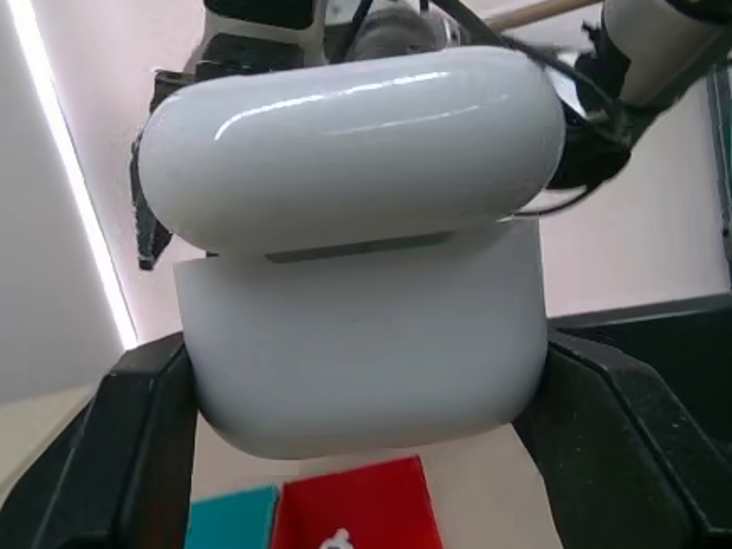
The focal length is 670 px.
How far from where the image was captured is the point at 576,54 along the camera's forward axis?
37.8 cm

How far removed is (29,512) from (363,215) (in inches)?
1.86

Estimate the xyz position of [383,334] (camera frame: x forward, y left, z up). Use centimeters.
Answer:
(8.7, -0.2, -0.8)

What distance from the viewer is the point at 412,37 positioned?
341 millimetres

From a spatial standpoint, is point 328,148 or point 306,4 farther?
point 306,4

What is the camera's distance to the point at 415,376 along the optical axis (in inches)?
3.43

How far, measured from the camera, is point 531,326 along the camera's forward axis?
0.290 ft

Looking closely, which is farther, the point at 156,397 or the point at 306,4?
the point at 306,4

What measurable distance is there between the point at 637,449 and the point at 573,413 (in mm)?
16

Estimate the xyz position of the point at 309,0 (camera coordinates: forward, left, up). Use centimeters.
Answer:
(22.4, 1.9, 9.1)

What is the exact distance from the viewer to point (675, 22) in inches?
11.46

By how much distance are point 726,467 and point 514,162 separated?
0.038 meters

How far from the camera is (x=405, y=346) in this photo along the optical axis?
0.285 ft

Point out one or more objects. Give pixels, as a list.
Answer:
- case [353, 247]

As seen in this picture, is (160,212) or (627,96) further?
(627,96)

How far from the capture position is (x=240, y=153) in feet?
0.241

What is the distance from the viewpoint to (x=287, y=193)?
7.5 centimetres
